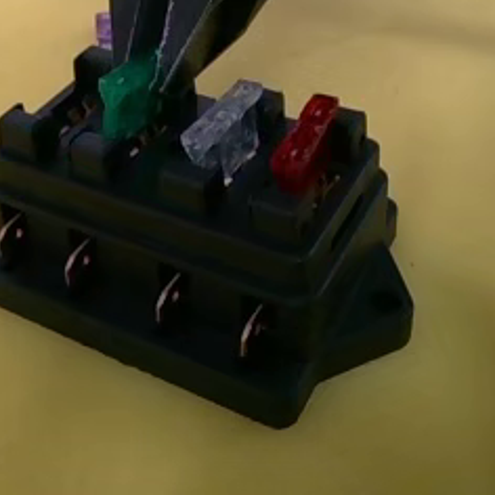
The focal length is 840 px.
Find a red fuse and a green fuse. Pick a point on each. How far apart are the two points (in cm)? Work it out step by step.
Red fuse: pixel (300, 158), depth: about 12.4 cm
Green fuse: pixel (128, 87), depth: about 13.9 cm
Gap across the image: about 2.8 cm
Depth gap = 13.9 - 12.4 = 1.5 cm
Straight-line distance = sqrt(gap across the image^2 + depth gap^2) = sqrt(2.8^2 + 1.5^2) = 3.2 cm
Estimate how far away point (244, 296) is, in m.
0.13
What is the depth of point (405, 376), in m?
0.13
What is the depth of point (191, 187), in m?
0.13
